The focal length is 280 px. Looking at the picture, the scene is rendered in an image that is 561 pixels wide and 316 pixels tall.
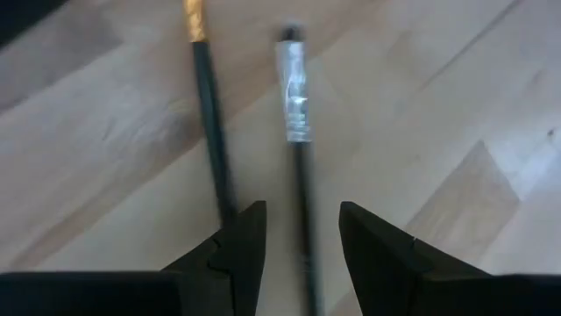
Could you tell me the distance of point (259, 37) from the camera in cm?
11.6

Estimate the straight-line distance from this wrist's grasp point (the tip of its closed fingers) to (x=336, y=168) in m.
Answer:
0.025

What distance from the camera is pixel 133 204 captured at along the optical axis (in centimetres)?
9.8

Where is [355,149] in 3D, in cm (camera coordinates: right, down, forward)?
(3.3, -0.5, 12.7)

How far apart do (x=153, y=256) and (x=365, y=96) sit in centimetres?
10.9

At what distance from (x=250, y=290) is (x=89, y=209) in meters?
0.061

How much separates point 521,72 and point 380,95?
0.104m

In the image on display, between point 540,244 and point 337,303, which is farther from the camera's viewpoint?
point 540,244

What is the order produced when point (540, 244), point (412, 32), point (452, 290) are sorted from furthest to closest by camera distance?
point (540, 244), point (412, 32), point (452, 290)

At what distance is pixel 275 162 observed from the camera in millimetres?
115

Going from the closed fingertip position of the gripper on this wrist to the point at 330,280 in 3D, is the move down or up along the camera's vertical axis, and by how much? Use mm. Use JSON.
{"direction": "down", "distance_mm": 31}

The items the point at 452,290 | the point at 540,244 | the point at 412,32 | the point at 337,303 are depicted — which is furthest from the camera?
the point at 540,244

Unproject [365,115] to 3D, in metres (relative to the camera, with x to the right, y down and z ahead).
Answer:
(0.038, -0.021, 0.130)

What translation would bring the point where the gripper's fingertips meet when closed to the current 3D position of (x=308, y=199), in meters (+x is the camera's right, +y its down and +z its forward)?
(0.001, -0.003, 0.009)

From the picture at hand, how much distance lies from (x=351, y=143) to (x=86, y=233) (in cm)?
10.6

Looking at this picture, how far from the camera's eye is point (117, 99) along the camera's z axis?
98mm

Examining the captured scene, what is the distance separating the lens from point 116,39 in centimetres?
9.9

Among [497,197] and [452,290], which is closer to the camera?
[452,290]

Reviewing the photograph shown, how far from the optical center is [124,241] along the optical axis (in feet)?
0.315

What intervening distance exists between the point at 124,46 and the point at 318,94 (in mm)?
76

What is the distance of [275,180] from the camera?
0.114 metres

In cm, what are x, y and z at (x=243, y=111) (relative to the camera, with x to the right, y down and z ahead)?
(-1.5, -1.9, 11.2)

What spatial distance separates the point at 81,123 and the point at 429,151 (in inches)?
5.84

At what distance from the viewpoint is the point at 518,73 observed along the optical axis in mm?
166

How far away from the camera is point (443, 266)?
6.1 cm

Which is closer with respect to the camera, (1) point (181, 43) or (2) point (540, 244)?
(1) point (181, 43)

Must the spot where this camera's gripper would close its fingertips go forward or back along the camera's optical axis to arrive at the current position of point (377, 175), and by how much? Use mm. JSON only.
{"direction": "forward", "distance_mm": 20}
